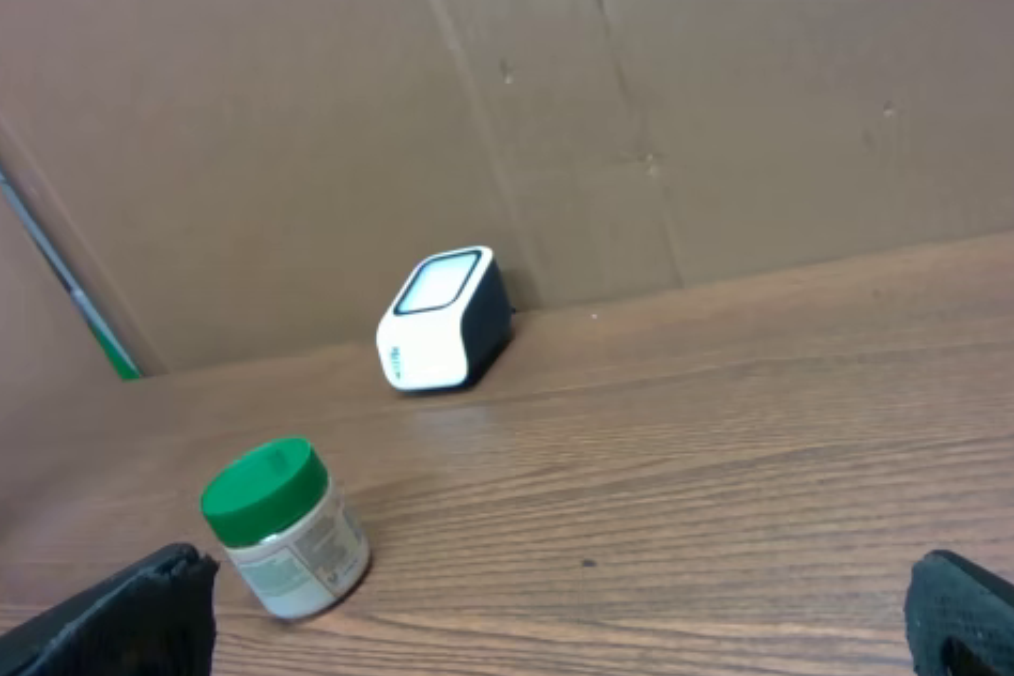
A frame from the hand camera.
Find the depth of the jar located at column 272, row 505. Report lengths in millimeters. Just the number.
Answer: 365
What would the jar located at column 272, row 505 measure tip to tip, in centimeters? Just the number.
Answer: 10
